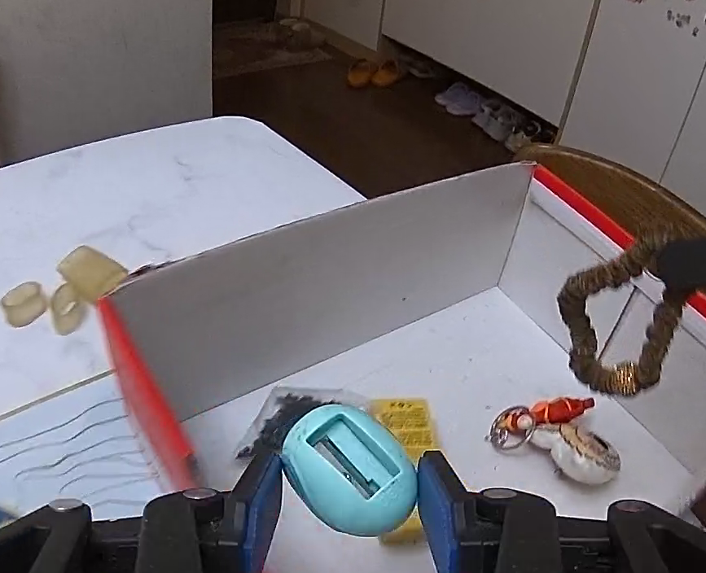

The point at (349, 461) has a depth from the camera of 0.143 m.
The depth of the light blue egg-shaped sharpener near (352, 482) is 0.139 m.
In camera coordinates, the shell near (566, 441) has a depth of 0.307 m.
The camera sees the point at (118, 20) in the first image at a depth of 1.107 m.
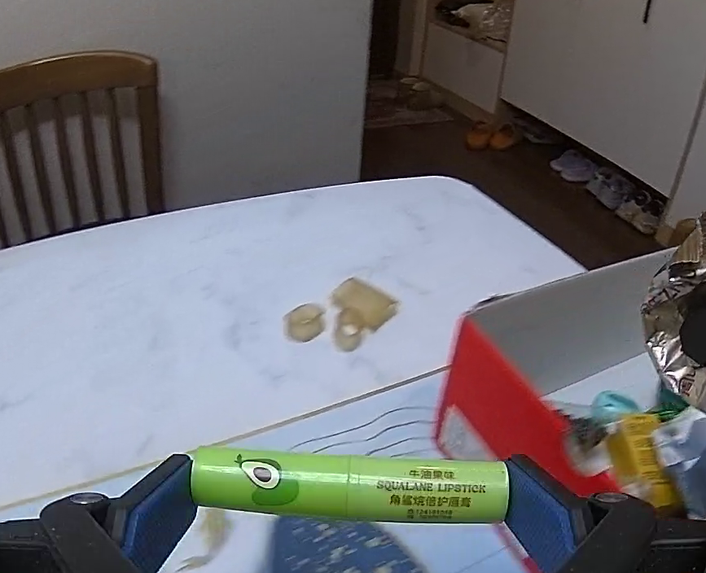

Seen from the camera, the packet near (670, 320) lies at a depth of 0.176 m.
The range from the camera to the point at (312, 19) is 1.243 m.
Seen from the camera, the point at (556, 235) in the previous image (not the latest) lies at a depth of 0.378 m.
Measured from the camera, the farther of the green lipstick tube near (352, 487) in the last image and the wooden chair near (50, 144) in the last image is the wooden chair.
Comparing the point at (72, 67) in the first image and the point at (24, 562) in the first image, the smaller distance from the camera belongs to the point at (24, 562) in the first image.
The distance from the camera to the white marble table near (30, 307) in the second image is 0.473 m.
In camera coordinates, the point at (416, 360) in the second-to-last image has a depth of 0.382 m.
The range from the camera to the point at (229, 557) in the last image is 0.316 m.
